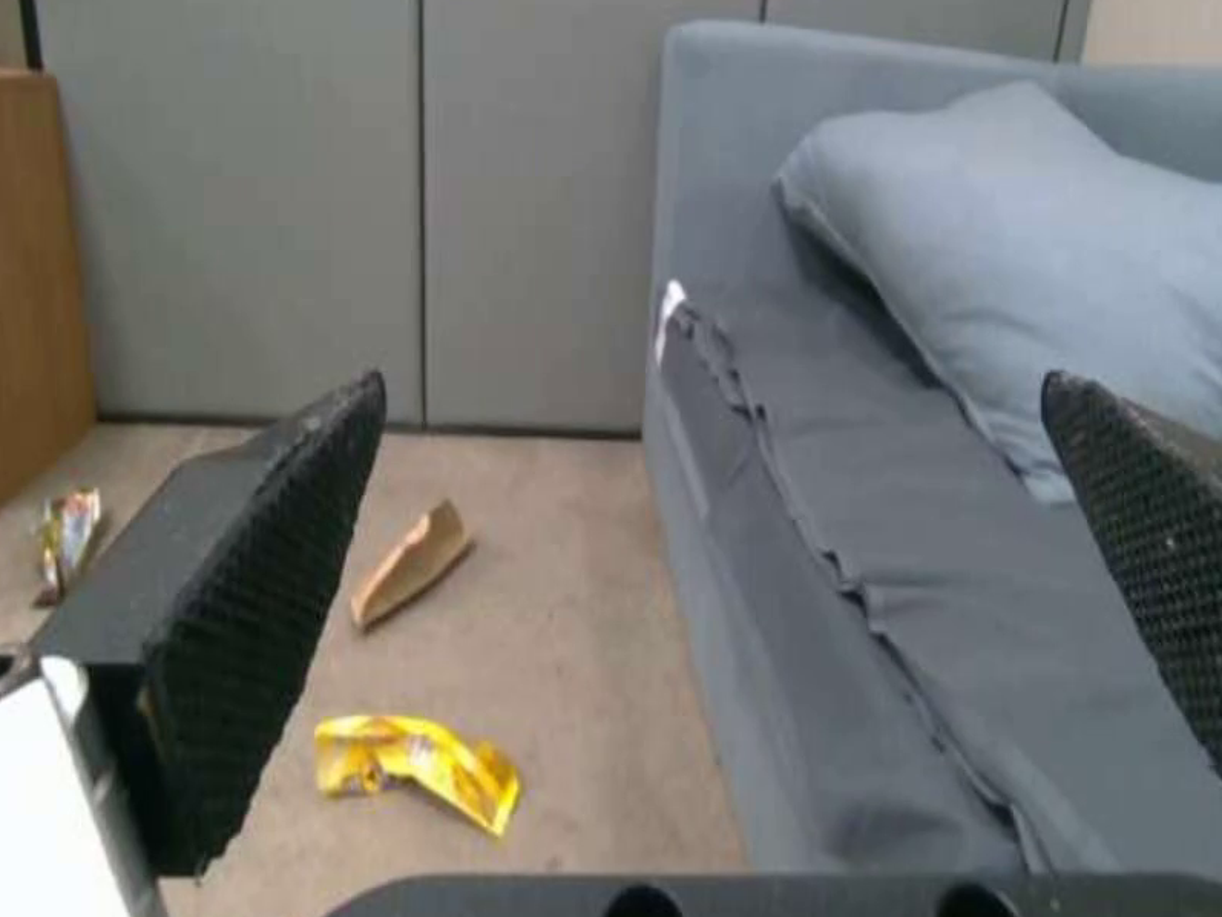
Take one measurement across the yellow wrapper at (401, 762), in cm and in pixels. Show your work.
Physical span: about 19.4 cm
Opposite edges: (314, 741), (519, 792)
Span in the image = sqrt((519 - 314)^2 + (792 - 741)^2) = 211 px
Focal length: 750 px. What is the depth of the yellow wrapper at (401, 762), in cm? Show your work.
Depth = focal length * physical span / span in the image = 750 * 19.4 / 211 = 69.0 cm
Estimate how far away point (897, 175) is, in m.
0.866
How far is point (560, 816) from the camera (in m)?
0.695
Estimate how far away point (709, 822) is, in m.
0.701
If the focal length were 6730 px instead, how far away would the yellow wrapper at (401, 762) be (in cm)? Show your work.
Depth = focal length * physical span / span in the image = 6730 * 19.4 / 211 = 618.8 cm
